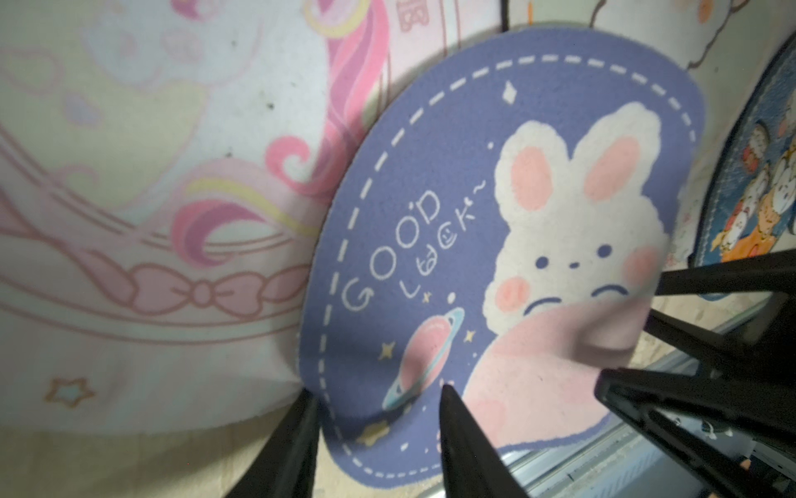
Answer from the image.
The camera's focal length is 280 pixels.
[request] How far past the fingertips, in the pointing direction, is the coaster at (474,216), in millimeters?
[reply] 21 mm ahead.
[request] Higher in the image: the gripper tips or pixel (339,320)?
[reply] Pixel (339,320) is higher in the image.
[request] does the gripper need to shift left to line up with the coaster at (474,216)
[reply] No.
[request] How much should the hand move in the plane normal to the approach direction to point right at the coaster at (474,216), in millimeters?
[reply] Shift 27 mm right and 55 mm up.
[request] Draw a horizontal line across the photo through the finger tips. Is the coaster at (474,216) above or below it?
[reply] The coaster at (474,216) appears above the finger tips in the photo.
